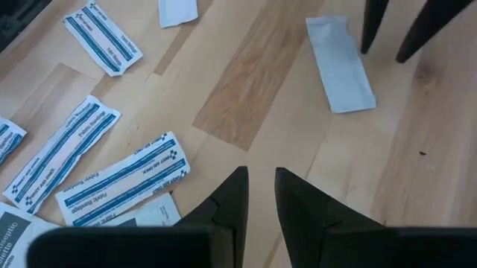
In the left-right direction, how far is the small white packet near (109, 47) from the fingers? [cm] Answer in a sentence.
The TCP must translate sideways to align with the small white packet near (109, 47), by 12.0 cm left.
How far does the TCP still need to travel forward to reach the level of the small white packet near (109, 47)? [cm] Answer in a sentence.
The fingertips would draw level with the small white packet near (109, 47) after a forward move of 12.2 cm.
